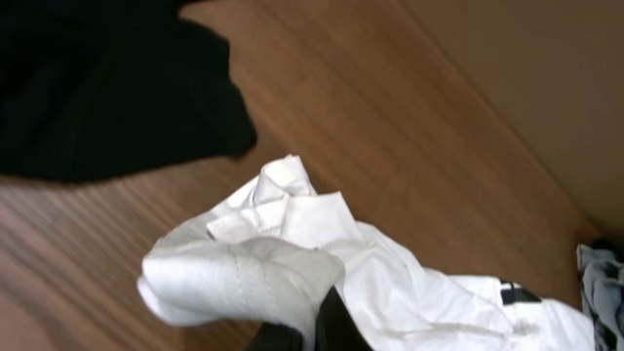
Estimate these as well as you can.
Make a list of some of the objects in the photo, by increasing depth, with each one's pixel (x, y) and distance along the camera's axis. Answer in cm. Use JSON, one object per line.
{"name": "black cloth garment", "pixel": [91, 90], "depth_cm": 25.5}
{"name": "gray patterned cloth", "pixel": [602, 273], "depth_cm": 56.5}

